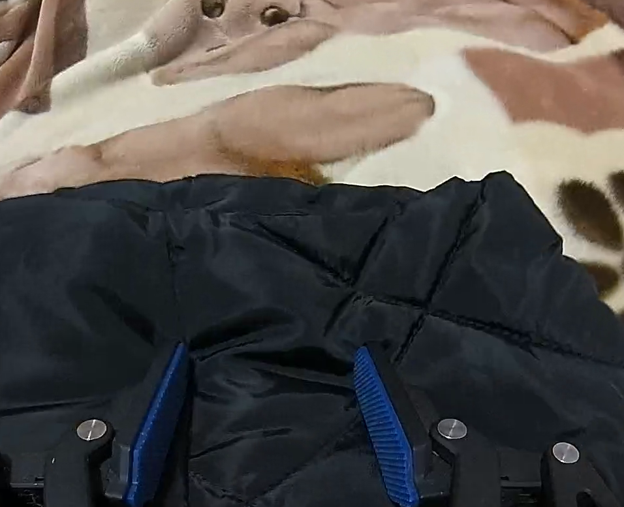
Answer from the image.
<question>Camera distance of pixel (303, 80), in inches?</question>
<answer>11.7 in</answer>
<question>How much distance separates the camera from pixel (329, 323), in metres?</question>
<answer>0.131 m</answer>
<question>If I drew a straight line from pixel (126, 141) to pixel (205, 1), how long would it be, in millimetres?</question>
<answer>229 mm</answer>
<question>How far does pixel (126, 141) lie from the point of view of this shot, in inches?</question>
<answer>11.1 in</answer>
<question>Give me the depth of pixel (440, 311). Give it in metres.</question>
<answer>0.131 m</answer>
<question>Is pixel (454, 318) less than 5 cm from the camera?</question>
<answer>no</answer>
